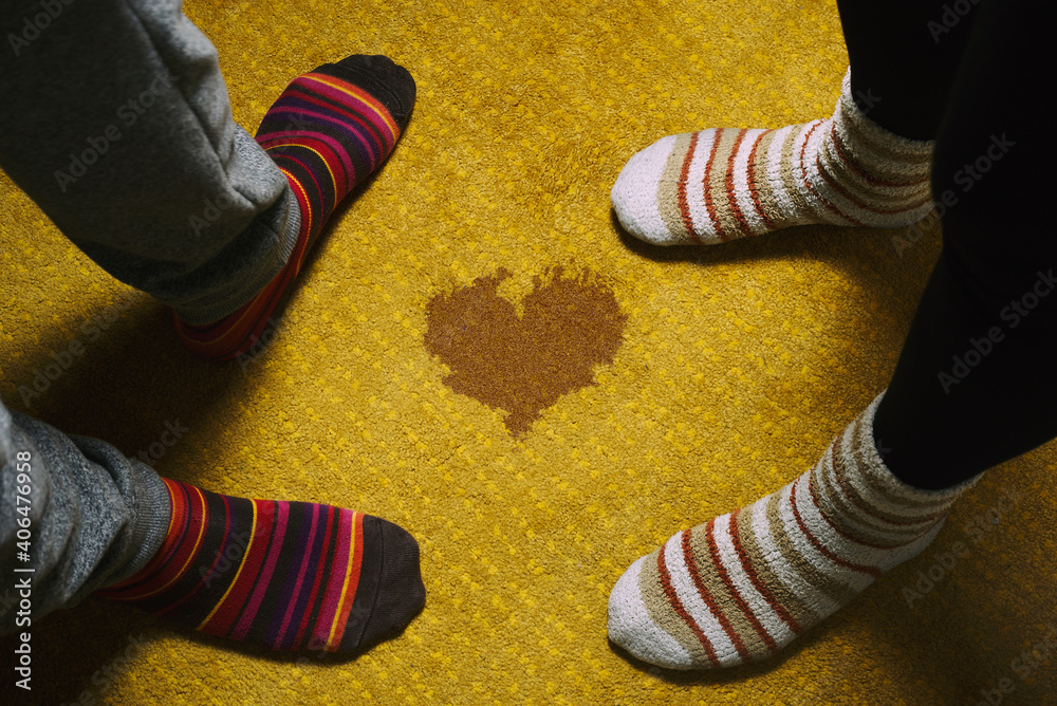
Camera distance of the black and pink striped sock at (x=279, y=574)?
0.596 meters
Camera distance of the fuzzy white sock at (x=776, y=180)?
0.612 meters
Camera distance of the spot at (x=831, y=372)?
0.632 meters
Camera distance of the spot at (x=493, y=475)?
0.626 meters
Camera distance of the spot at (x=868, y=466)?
0.492 meters
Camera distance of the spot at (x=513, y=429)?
0.630 meters
